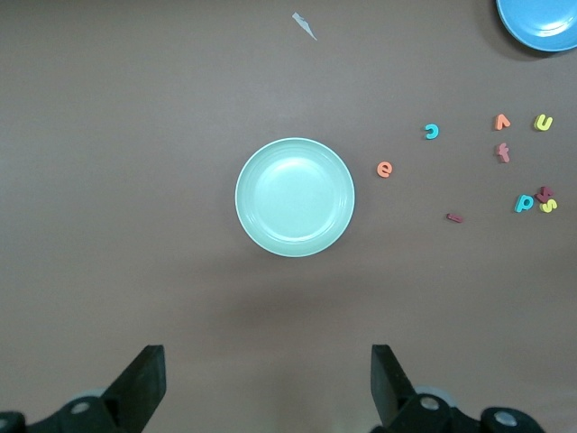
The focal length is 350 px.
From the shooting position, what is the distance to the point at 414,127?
1.938 ft

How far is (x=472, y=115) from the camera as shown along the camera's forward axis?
590mm

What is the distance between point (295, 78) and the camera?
575mm

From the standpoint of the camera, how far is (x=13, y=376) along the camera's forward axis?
2.096ft

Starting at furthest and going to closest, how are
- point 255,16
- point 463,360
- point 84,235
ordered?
1. point 463,360
2. point 84,235
3. point 255,16

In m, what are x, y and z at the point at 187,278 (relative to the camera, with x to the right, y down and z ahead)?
(-0.183, 0.103, 0.620)

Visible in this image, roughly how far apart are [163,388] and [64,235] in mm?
566

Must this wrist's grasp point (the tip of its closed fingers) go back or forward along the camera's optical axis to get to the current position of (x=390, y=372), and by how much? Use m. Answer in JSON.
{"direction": "back", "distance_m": 0.040}

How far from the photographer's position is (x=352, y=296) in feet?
2.07

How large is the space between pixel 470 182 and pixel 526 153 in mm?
108

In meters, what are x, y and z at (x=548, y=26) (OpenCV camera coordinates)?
(0.421, -0.317, 0.569)

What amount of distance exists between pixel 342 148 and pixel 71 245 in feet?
1.64

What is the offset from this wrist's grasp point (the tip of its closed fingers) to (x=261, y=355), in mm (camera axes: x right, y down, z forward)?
(-46, 188, 479)

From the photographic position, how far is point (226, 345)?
2.097 ft

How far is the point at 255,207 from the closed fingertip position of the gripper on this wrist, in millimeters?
441

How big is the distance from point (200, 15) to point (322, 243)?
0.42m

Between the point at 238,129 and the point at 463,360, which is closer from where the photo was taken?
the point at 238,129

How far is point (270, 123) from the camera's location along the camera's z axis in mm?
585

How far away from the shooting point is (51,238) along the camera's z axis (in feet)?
1.98

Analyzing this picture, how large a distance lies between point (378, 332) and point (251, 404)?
10.87 inches

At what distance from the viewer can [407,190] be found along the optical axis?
606 mm

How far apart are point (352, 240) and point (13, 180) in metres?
0.59

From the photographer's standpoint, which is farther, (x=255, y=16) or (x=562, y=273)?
(x=562, y=273)

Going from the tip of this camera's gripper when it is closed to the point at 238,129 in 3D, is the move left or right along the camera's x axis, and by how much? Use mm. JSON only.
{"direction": "left", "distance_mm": 78}

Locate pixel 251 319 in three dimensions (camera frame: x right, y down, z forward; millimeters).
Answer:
(-71, 180, 633)

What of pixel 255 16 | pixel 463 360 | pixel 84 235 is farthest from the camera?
pixel 463 360

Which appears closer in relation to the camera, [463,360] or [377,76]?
[377,76]
